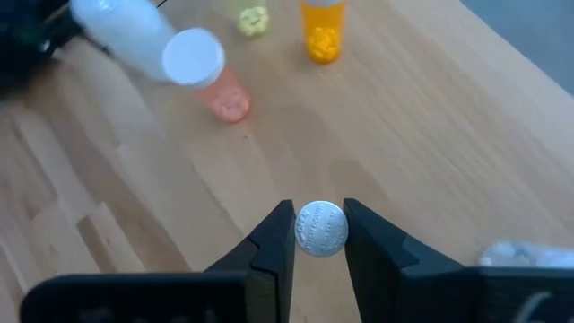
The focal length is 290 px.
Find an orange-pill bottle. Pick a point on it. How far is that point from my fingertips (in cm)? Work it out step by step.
Where the fingertips would meet: pixel (320, 211), depth ~ 10.9 cm
Orange-pill bottle: pixel (324, 14), depth ~ 13.8 cm
Forward = object depth - fingertip depth = 13.8 - 10.9 = 2.9 cm
Right of the fingertips ~ 0.5 cm
Down from the fingertips ~ -8.9 cm
Total distance = sqrt(forward**2 + right**2 + down**2) = sqrt(2.9**2 + 0.5**2 + (-8.9)**2) = 9.4 cm
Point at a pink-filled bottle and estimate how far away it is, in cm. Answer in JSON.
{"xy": [194, 53], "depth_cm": 12.5}
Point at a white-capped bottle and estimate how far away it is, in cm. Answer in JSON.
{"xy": [126, 23], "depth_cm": 14.3}
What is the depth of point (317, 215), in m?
0.097
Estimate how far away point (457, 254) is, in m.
0.158
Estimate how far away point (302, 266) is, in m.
0.164
